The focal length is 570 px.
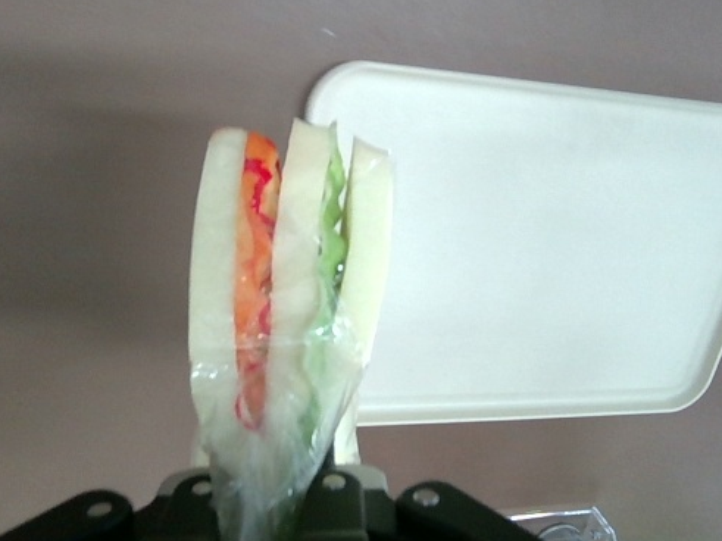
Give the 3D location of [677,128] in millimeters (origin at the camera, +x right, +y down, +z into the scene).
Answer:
(232, -104, 412)

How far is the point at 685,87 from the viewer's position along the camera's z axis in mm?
402

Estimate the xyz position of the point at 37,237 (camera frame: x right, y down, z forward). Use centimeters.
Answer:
(-20.1, -2.1, 35.3)

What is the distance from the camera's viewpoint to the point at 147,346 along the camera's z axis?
15.71 inches

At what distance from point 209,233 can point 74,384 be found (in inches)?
12.61

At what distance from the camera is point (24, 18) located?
30.5cm

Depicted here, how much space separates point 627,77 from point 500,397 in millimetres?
266

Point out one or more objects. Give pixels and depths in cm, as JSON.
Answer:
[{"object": "tray", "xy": [550, 243], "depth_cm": 42.8}, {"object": "sandwich", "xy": [283, 287], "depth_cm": 13.1}]

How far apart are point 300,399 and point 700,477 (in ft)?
1.98

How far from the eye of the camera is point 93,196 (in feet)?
1.15

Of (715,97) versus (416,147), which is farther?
(715,97)

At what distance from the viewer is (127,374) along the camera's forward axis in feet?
1.33

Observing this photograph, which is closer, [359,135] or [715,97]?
[359,135]

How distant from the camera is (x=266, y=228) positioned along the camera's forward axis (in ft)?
0.45

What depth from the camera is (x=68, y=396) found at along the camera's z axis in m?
0.40

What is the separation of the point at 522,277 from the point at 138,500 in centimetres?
34.4

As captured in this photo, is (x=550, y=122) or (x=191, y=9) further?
(x=550, y=122)

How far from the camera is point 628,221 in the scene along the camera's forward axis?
0.43 metres
